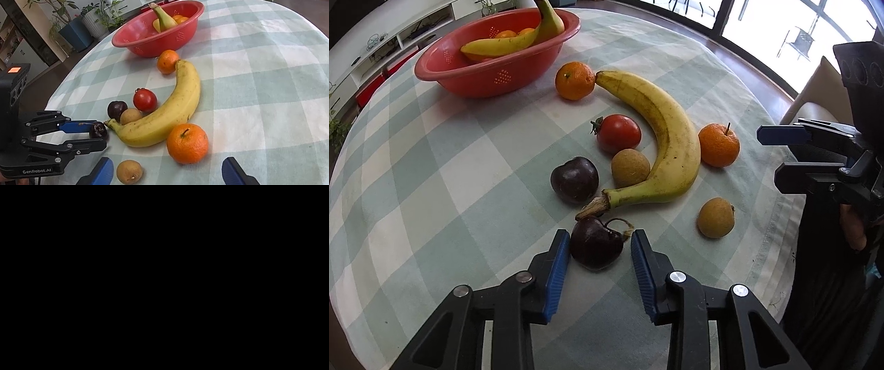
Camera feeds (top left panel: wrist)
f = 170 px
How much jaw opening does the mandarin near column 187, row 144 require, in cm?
The mandarin near column 187, row 144: about 3.8 centimeters.

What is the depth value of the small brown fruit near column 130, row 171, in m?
Close to 0.154 meters.

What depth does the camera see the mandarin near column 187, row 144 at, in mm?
Close to 141 millimeters.

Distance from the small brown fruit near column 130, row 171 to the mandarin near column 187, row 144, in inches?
Straight line: 2.5 inches.

